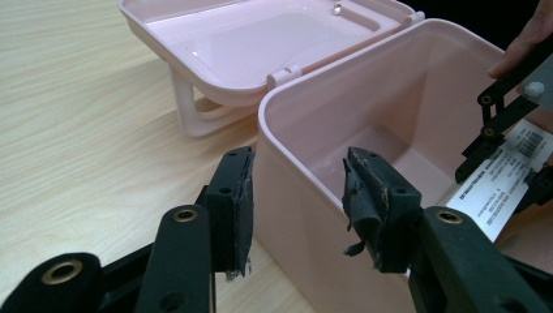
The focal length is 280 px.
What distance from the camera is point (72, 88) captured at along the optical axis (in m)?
0.289

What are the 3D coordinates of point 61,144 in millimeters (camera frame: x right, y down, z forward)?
(-191, -11, 250)

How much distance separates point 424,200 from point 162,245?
28.2 centimetres

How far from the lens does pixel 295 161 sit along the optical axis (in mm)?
127

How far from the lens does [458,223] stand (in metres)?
0.067

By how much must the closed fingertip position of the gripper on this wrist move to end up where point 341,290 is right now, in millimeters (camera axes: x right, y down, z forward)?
(26, 67, 43)

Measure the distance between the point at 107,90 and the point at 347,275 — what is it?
0.293 m

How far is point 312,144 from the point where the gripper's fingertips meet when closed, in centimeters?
13.7

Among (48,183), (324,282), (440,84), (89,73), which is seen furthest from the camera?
(89,73)

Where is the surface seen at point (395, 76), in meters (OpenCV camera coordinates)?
(0.110, -0.074, 0.259)

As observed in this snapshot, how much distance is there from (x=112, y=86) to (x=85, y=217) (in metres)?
0.148

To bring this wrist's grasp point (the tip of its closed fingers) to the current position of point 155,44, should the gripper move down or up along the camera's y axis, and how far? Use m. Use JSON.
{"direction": "up", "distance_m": 0.083}

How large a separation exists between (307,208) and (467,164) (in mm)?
138

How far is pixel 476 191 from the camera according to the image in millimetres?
175

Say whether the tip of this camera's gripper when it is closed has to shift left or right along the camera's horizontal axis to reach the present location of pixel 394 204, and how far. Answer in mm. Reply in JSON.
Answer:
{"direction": "right", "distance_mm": 22}

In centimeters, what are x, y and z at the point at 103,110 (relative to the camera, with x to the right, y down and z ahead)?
(-17.2, -4.6, 28.0)

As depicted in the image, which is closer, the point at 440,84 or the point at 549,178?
the point at 549,178

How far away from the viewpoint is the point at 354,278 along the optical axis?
136 millimetres

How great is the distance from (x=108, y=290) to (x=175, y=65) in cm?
15.4

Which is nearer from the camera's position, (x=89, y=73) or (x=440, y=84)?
(x=440, y=84)

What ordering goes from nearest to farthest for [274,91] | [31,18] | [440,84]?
[274,91] < [440,84] < [31,18]

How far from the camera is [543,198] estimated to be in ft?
0.586

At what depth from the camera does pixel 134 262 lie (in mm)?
67

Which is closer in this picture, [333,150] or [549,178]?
[549,178]

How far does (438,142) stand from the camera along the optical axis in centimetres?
29.4

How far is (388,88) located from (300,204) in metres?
0.182

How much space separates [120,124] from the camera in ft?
0.896
